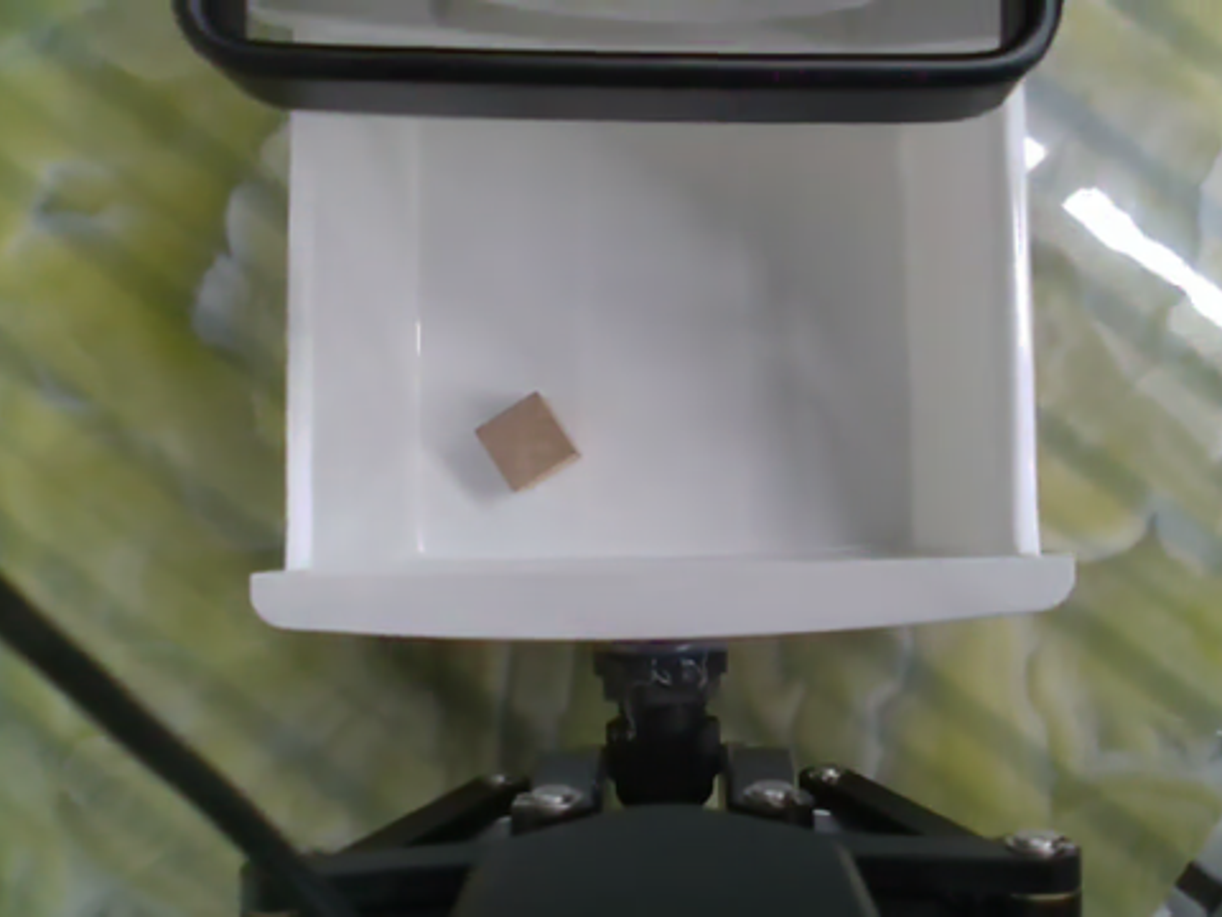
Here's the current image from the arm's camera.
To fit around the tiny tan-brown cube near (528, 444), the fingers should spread 1.9 centimeters.
